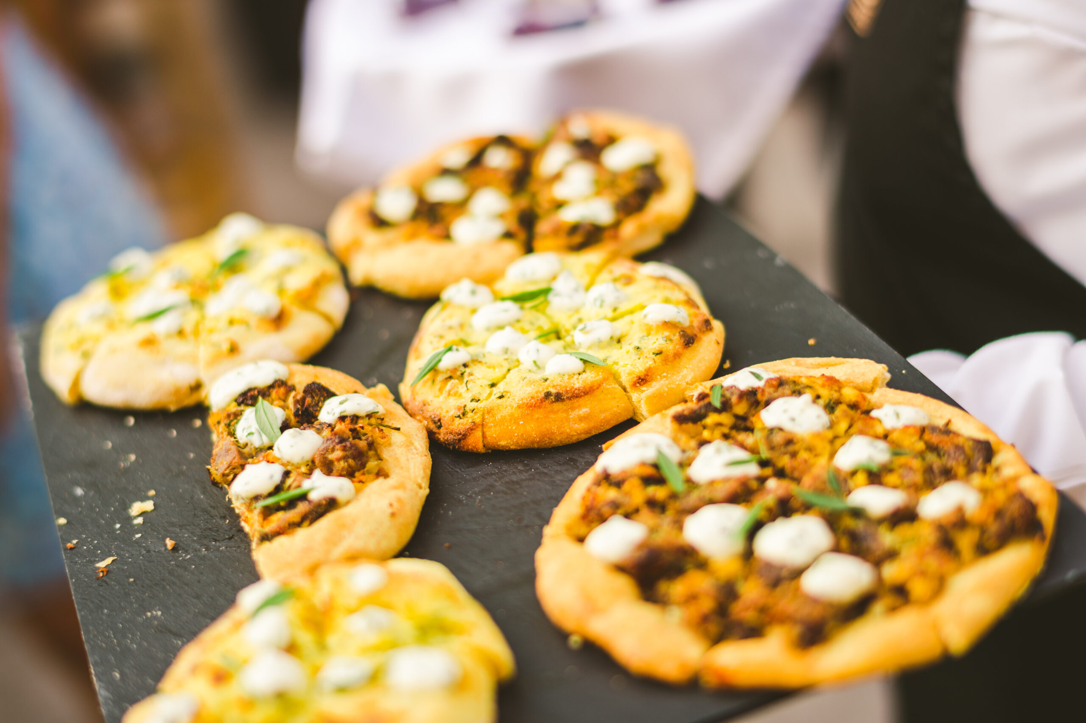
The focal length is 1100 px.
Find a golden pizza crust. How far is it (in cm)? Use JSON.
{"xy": [770, 654], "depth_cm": 23.7}
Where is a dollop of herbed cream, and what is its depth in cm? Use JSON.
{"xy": [794, 541], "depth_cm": 25.1}
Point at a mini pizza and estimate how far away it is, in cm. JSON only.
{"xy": [796, 532], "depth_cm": 25.3}
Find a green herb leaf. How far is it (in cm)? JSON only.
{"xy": [823, 500], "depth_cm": 25.8}
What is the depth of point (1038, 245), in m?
0.344
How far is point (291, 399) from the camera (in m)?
0.324
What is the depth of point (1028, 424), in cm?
30.6
